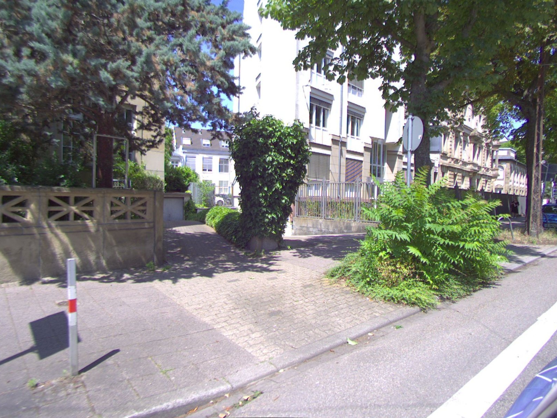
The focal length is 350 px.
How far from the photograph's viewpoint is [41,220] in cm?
522

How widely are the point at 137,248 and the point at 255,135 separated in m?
3.56

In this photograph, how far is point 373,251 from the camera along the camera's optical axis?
6.17 m

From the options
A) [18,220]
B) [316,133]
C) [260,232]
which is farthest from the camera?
[316,133]

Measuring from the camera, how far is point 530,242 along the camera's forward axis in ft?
40.7

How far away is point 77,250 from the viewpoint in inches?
220

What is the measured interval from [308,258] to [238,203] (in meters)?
2.35

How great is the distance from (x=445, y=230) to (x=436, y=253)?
1.31 ft

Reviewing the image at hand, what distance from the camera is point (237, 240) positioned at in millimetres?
9106

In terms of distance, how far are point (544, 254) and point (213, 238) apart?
985 centimetres

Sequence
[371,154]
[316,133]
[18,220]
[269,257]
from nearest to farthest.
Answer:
[18,220], [269,257], [316,133], [371,154]

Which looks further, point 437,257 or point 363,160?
point 363,160

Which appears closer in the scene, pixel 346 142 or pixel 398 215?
pixel 398 215

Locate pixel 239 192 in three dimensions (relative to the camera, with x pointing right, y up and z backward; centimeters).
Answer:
(-99, 41, -871)

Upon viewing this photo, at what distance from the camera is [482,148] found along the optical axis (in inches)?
1725

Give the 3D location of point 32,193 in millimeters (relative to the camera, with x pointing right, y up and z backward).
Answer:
(-3711, 223, -5119)

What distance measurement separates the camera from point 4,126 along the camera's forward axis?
7.03 meters

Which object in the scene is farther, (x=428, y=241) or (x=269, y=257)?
(x=269, y=257)

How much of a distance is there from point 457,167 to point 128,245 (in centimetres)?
3755

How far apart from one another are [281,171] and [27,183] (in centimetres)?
497

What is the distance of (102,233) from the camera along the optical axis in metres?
5.87

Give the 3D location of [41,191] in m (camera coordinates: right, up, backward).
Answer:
(-3.64, 0.26, -5.21)

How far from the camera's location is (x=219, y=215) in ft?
43.0
